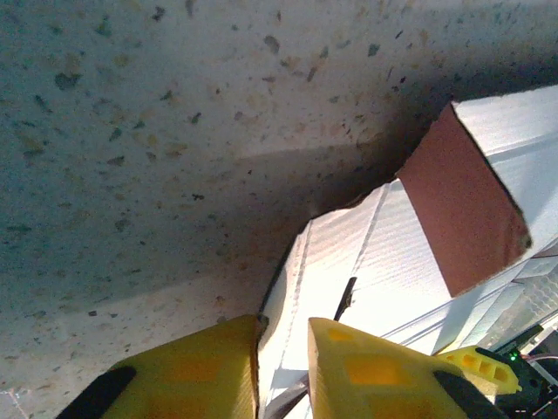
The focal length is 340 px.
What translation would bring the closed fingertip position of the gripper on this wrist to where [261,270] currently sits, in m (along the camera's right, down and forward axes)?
(-0.007, -0.015, 0.014)

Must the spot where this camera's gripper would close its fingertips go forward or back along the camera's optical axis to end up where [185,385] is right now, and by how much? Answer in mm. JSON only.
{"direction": "back", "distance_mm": 34}

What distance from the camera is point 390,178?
0.357ft

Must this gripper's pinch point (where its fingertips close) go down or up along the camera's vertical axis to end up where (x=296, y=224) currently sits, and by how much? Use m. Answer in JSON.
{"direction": "up", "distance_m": 0.030}

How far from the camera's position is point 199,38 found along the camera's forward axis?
0.058 metres

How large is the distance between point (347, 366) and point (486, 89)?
93 millimetres

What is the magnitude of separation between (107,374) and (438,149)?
0.094 meters

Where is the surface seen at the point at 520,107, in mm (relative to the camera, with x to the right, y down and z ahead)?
(86, -36, 120)

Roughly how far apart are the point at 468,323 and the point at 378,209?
0.824 feet

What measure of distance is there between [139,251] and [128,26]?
4.9 centimetres

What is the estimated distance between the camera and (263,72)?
2.65 inches

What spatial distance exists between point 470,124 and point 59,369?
145 mm

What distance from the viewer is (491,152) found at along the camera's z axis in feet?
0.425

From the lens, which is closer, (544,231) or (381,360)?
(381,360)

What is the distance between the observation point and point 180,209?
7.8 cm

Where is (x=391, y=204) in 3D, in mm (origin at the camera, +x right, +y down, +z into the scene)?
(39, -2, 118)

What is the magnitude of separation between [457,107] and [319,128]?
0.163ft

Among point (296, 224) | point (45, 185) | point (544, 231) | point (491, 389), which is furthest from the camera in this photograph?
point (491, 389)

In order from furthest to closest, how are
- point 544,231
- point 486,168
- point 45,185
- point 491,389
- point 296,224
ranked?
point 491,389, point 544,231, point 296,224, point 486,168, point 45,185

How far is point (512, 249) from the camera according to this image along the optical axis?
7.6cm

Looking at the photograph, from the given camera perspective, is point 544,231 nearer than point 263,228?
No

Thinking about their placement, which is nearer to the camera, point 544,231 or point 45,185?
point 45,185

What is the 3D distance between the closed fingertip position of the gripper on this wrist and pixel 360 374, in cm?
2.8

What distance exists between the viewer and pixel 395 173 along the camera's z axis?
10.9 cm

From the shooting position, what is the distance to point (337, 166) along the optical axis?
94mm

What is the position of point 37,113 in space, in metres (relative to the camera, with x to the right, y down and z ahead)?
(-0.039, -0.015, 0.054)

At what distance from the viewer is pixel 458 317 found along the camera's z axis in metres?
0.268
